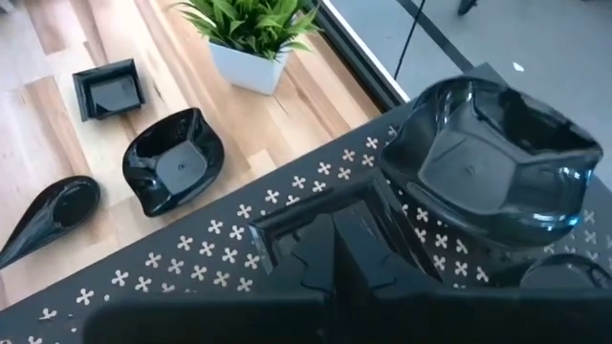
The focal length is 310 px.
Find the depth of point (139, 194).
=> 27.2 cm
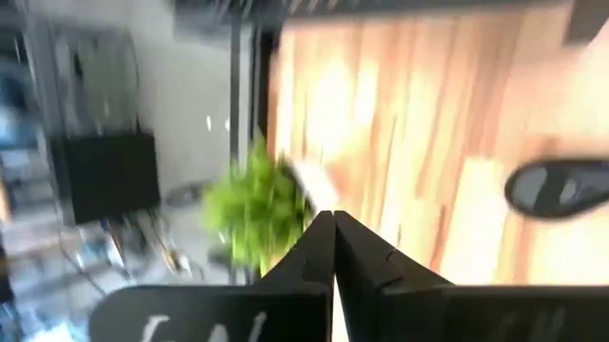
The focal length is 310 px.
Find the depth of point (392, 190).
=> 33.2 cm
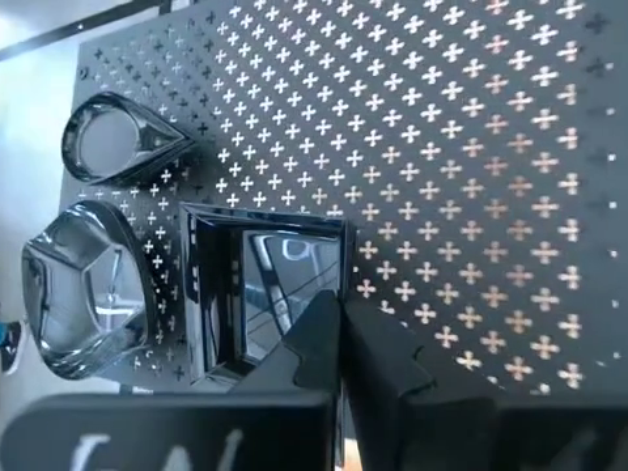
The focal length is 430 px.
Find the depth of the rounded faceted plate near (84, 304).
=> 21.7 cm
